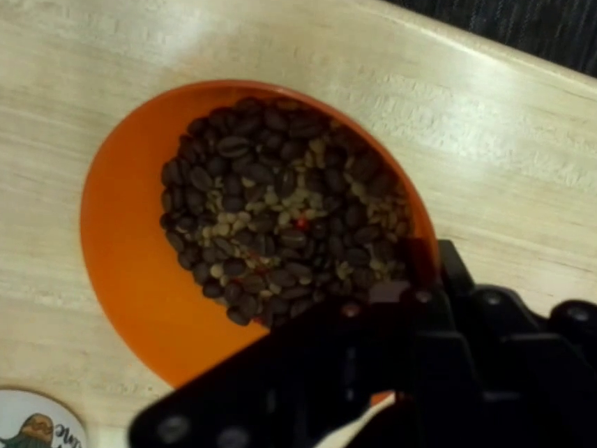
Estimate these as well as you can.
Operator: distance camera point (549,147)
A rough figure will do.
Robot: Approximately 0.24m
Operator: How far off is the orange bowl at (132,246) from whoever took this picture? A rough figure will do.
Robot: Approximately 0.20m
Operator: Distance between point (150,376) and the orange bowl at (132,246) please
A rough figure will do.
Robot: Approximately 0.12m
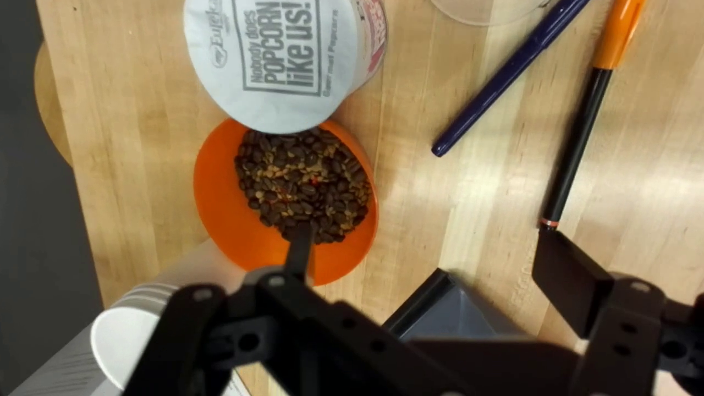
Operator: distance camera point (508,30)
A rough figure will do.
Robot: Approximately 0.22m
Operator: How far off is point (377,31) from whoever took this picture? A rough figure will do.
Robot: Approximately 0.21m
Operator: Distance between the black pen at (577,137) and point (508,30) please
A rough figure will do.
Robot: Approximately 0.07m
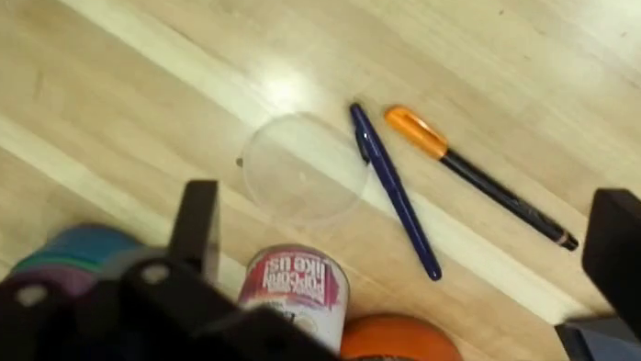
Operator: distance camera point (639,219)
A rough figure will do.
Robot: Approximately 0.14m
Operator: How far off is point (324,100) from whoever took this picture? A rough figure will do.
Robot: Approximately 0.40m
Operator: Distance between the bowl at (405,337) and point (121,206) please
A rough figure will do.
Robot: Approximately 0.22m
